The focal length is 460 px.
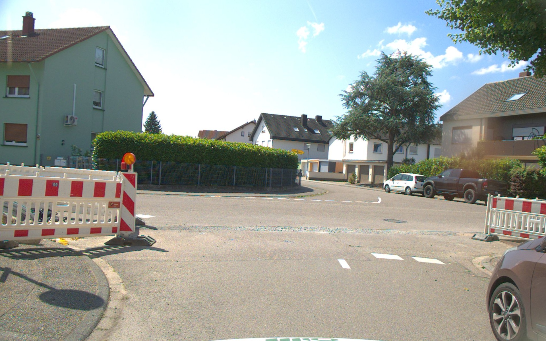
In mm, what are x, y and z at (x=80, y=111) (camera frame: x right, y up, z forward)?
(-12681, 3470, 29551)

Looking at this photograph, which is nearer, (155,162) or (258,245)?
(258,245)

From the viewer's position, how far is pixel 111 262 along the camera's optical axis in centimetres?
718

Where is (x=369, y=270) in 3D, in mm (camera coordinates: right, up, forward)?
(1399, -1492, 6950)

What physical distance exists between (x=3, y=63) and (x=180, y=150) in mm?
12653

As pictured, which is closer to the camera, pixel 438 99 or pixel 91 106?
pixel 91 106

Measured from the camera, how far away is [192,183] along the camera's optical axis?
2330cm

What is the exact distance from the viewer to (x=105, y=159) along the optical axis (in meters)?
21.5

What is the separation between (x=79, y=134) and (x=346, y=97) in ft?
92.9

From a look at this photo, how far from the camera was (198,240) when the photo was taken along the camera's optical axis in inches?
342

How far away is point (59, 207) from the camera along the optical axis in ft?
35.4

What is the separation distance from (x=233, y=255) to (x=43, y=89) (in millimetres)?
23609

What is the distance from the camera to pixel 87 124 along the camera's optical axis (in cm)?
3019

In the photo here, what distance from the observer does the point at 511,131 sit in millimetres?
38678

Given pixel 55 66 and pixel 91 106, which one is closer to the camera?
pixel 55 66

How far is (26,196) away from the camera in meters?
7.23

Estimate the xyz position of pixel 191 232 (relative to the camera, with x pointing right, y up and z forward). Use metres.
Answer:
(-1.82, -1.31, 9.72)

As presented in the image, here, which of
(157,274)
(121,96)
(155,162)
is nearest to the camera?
(157,274)

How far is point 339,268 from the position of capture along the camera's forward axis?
6970mm

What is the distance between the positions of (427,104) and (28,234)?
1720 inches

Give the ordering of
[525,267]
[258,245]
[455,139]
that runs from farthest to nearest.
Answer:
1. [455,139]
2. [258,245]
3. [525,267]

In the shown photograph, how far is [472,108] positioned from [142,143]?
31.9 metres

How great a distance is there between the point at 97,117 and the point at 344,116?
24382 millimetres
